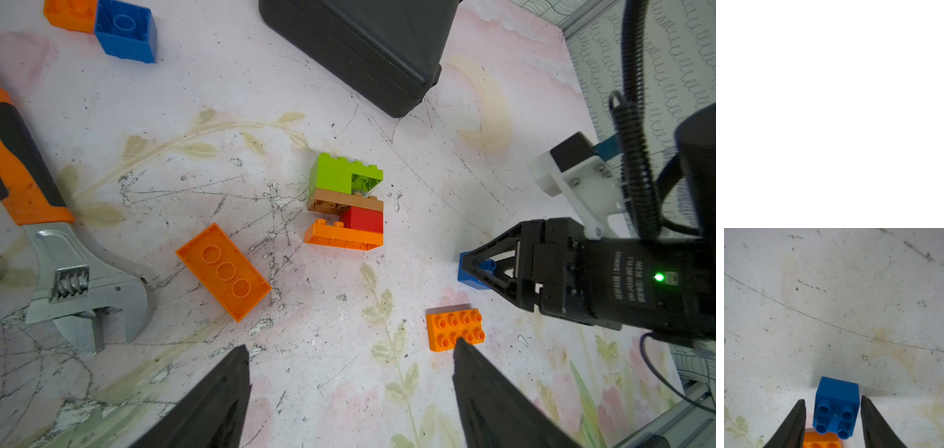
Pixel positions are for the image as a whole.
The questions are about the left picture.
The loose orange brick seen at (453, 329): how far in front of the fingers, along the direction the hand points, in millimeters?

114 mm

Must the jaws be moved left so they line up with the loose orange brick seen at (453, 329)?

no

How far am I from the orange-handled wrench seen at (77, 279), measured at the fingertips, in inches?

7.0 in

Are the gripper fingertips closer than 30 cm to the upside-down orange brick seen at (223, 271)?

yes

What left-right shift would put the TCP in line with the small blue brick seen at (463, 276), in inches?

4.8 in right

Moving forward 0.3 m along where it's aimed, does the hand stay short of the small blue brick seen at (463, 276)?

no

